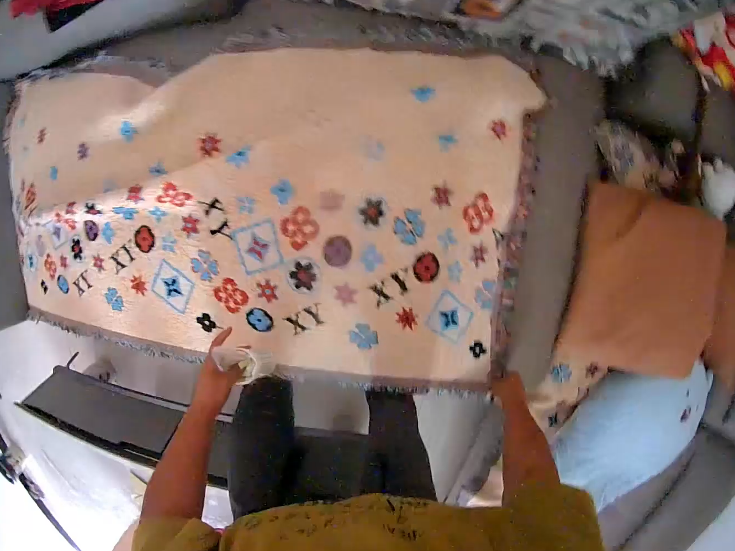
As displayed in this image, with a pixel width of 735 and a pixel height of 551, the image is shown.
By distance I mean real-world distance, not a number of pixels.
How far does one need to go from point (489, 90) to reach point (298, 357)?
609 millimetres

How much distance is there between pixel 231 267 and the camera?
56.6 cm

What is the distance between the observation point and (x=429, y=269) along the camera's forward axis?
0.58m

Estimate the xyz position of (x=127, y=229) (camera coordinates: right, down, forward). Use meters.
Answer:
(-0.457, -0.096, 0.530)

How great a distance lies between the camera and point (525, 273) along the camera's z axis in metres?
0.61

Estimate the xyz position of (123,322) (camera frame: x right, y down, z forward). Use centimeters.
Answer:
(-55.5, 10.3, 62.8)

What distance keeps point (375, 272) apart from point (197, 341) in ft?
1.31

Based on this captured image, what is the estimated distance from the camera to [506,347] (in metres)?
0.65

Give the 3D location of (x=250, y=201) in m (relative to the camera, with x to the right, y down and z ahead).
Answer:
(-0.190, -0.123, 0.526)

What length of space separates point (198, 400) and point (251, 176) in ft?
1.19

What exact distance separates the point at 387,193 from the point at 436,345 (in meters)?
0.30

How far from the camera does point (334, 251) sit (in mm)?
564

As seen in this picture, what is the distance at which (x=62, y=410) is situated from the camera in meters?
0.89

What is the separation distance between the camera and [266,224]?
541mm

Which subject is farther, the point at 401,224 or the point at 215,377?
the point at 401,224

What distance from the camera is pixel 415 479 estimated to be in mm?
571

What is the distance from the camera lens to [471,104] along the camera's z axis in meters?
0.51

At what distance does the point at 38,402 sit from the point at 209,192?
1.36 meters

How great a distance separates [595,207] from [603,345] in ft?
1.12
